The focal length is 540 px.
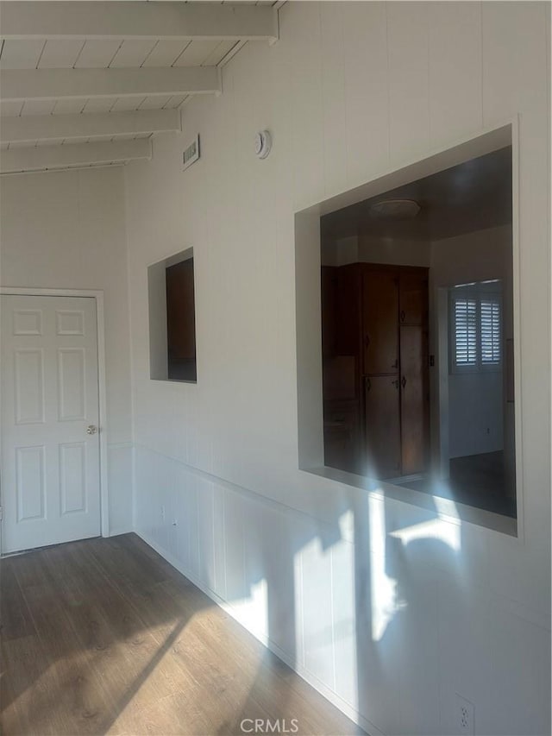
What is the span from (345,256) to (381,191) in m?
3.30

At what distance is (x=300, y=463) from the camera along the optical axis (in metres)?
2.58

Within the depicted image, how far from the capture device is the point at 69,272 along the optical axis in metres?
4.59

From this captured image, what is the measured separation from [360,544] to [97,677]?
151 centimetres

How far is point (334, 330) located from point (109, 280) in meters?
2.20

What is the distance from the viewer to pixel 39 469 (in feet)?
14.7

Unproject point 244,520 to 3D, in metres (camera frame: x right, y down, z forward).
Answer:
(-0.18, 0.87, 3.06)

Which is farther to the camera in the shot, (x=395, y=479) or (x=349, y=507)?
(x=395, y=479)

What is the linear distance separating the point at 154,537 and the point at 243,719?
2.28 metres

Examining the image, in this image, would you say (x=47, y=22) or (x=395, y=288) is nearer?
(x=47, y=22)

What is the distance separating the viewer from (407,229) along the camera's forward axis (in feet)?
16.8

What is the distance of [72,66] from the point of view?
2.90 meters

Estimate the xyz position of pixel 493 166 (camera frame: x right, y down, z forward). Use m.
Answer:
(1.30, -1.20, 3.21)

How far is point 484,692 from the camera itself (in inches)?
68.2

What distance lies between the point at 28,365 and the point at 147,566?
1891 mm

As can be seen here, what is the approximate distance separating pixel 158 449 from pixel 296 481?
2.01 meters

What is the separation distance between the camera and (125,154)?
423cm

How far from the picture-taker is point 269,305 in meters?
2.77

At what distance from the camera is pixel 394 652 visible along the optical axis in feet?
6.85

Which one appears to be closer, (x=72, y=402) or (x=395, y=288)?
(x=72, y=402)

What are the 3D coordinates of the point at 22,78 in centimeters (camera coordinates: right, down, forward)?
(-135, -154, 287)

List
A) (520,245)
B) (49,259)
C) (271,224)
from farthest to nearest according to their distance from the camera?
1. (49,259)
2. (271,224)
3. (520,245)

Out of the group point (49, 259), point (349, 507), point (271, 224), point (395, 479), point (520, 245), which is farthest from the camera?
point (395, 479)
